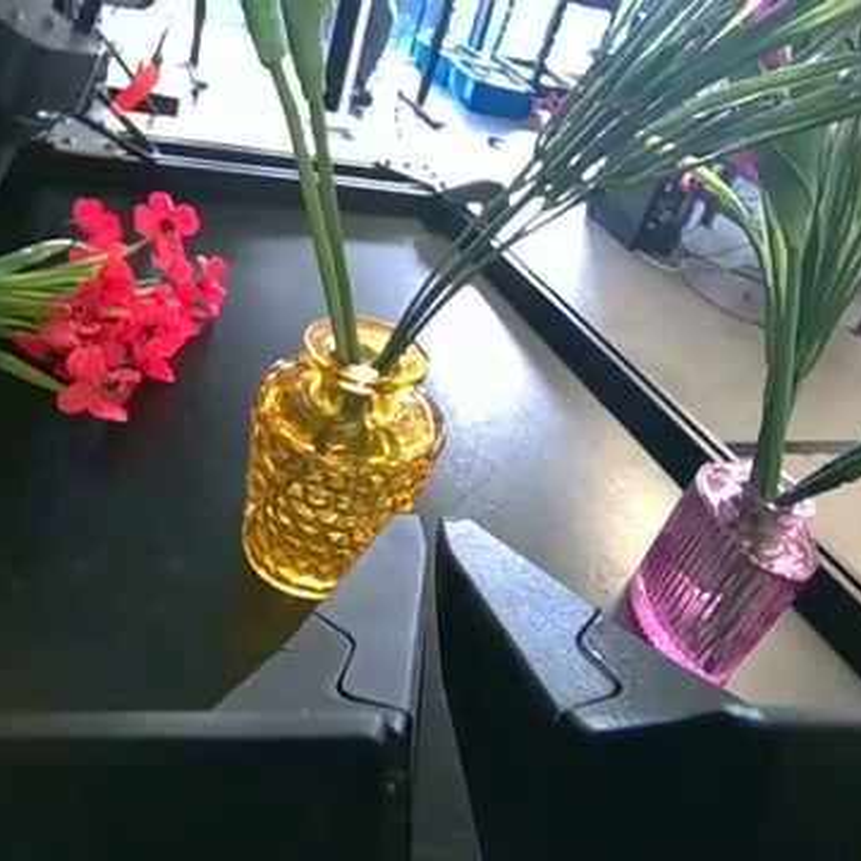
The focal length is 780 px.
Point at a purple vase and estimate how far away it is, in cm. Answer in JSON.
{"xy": [716, 570], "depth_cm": 30.6}
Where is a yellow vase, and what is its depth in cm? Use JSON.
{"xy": [338, 467], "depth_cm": 26.9}
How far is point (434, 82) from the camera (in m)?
4.502
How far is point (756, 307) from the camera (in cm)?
318.6
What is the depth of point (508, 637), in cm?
7.0
